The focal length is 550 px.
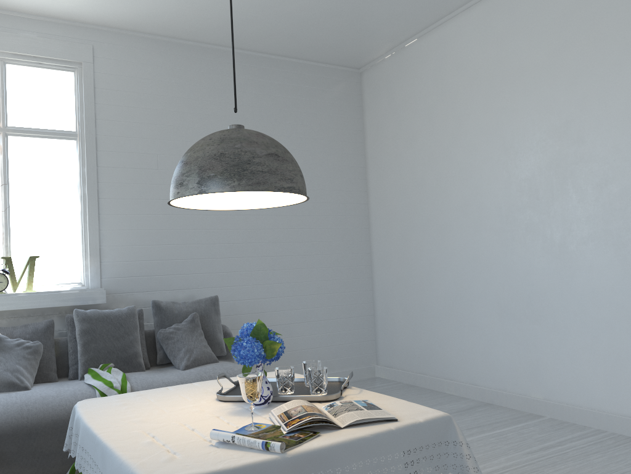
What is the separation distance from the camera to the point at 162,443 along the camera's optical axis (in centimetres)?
189

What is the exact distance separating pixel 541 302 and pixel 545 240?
507 mm

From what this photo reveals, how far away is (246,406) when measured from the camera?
2.35 meters

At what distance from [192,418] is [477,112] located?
3963 millimetres

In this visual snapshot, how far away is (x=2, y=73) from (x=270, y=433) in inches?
174

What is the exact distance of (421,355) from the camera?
19.0ft

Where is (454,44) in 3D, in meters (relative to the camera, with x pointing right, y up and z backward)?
(1.34, 1.95, -5.27)

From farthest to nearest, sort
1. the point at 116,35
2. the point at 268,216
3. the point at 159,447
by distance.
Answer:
the point at 268,216, the point at 116,35, the point at 159,447

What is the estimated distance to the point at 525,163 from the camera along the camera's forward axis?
180 inches

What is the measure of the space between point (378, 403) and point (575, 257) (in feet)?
8.74

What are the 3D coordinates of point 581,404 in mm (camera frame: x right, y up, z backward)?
(2040, -1208, -4192)

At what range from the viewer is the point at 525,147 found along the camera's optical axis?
4.59m

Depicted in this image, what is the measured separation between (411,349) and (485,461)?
243 centimetres

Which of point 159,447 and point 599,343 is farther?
point 599,343

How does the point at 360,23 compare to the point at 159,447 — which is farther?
the point at 360,23

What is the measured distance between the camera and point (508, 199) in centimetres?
475

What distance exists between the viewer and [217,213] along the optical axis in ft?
18.5

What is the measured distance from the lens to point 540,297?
449cm

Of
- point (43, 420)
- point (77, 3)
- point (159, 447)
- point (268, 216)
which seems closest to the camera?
point (159, 447)

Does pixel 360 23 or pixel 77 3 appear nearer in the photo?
pixel 77 3

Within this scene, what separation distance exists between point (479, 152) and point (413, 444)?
3662mm

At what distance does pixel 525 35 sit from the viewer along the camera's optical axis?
4.56 m

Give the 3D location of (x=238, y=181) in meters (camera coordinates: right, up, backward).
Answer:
(-0.29, 0.25, -2.07)
